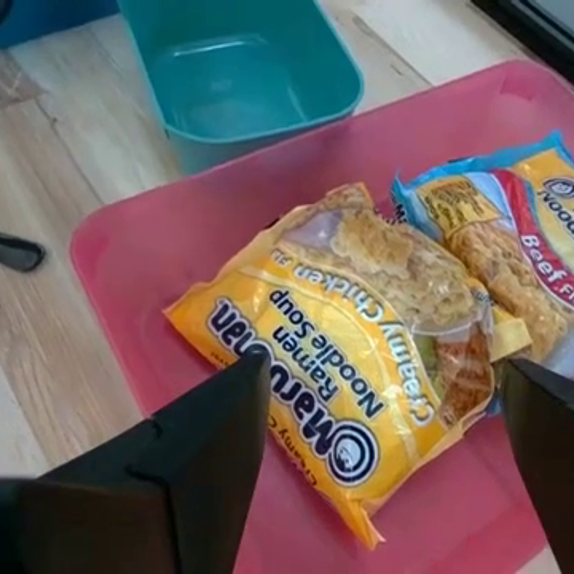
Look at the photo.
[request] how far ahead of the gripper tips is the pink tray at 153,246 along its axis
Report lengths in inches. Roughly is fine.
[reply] 5 inches
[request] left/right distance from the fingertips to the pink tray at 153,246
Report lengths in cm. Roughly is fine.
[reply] Left: 9 centimeters
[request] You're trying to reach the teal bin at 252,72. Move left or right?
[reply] Left
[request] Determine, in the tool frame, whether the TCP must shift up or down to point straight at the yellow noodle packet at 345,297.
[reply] Down
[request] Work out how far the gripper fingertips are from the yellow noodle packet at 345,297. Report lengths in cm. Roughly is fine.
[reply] 11 centimeters
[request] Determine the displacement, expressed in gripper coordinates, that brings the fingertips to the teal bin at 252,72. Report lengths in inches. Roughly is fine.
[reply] Left: 3 inches / up: 3 inches / forward: 11 inches
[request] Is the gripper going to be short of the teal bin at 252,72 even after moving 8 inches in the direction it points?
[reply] Yes
